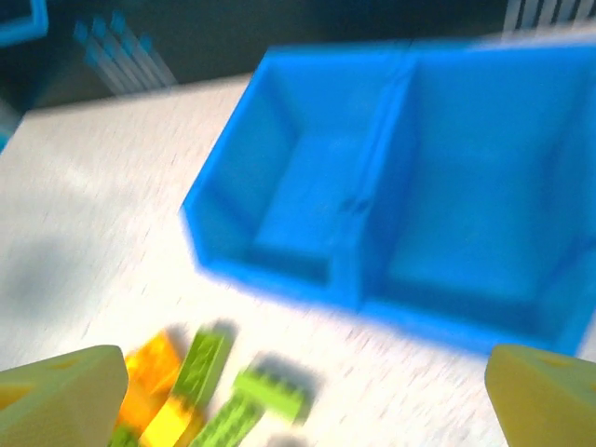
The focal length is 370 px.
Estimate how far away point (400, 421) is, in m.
0.290
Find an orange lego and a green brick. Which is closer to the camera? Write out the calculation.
Orange lego: pixel (154, 365), depth ~ 35.5 cm
Green brick: pixel (272, 391), depth ~ 31.1 cm
Depths: 31.1 < 35.5
Closer to the camera: green brick
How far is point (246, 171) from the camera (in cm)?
38.1
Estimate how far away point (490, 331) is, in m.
0.252
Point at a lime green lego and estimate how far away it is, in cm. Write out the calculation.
Position in the image: (208, 354)
Opposite edges: (188, 401), (216, 332)
Span in pixels = sqrt((216 - 188)**2 + (401 - 332)**2) = 74 px
Real span ~ 6.5 cm
Depth = focal length * real span / span in pixels = 370 * 6.5 / 74 = 32.5 cm
